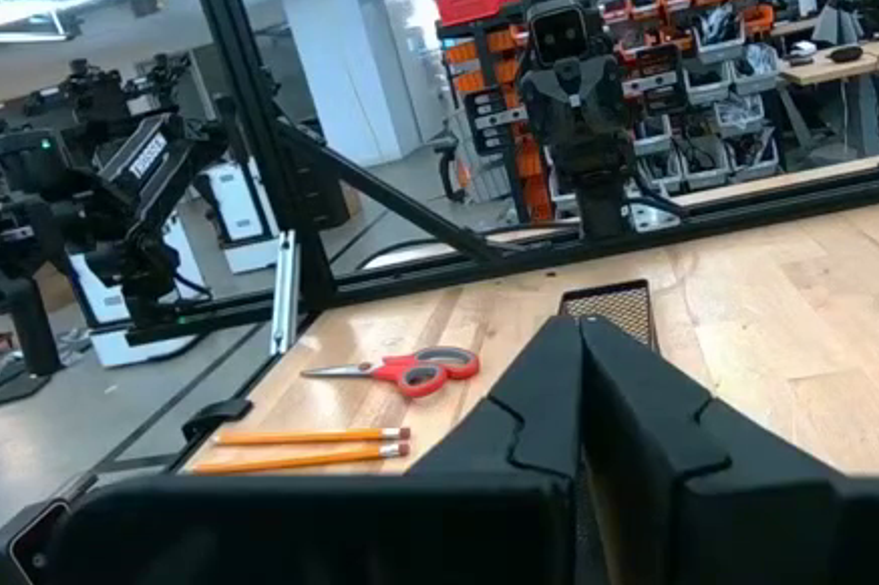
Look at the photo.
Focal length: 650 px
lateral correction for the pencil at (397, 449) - Left: 0.09 m
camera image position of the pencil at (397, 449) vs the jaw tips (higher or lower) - Lower
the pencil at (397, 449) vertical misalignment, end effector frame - Down: 0.25 m
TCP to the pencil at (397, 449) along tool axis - 0.28 m
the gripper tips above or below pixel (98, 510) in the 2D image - Above
